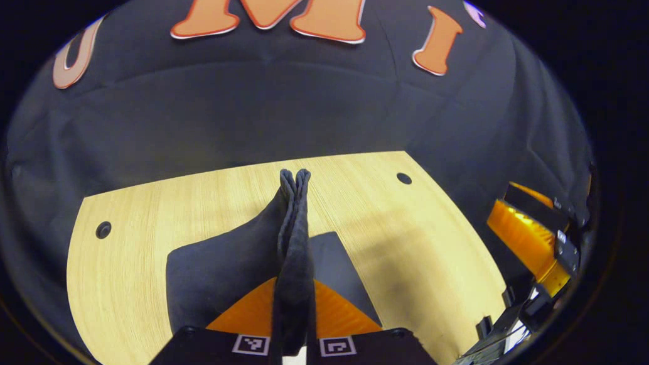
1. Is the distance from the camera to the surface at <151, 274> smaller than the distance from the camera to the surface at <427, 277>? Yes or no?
yes
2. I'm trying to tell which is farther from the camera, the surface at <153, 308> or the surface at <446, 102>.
surface at <446, 102>
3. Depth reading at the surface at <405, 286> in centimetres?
30.4
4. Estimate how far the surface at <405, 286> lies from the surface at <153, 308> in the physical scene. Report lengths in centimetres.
45.3
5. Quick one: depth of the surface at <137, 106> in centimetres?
22.0
